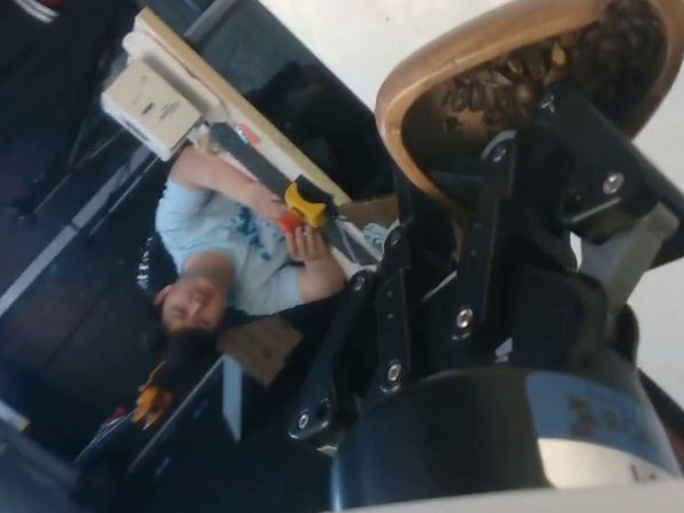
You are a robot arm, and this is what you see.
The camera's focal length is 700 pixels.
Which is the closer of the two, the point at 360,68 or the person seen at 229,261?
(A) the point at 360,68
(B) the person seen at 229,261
A
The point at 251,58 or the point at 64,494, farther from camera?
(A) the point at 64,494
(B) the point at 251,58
A
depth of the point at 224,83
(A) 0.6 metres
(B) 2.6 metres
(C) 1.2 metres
C
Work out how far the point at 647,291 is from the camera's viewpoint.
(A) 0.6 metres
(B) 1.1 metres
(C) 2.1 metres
A
